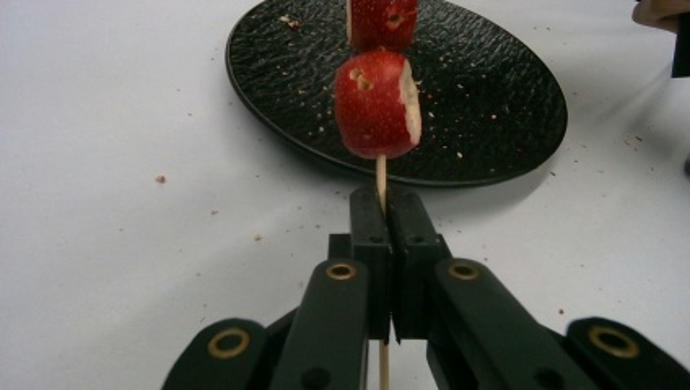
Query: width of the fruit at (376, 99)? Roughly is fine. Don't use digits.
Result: Two centimetres
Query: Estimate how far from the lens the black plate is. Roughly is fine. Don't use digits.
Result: Twenty-two centimetres
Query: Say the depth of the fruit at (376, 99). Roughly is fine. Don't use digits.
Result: Nine centimetres
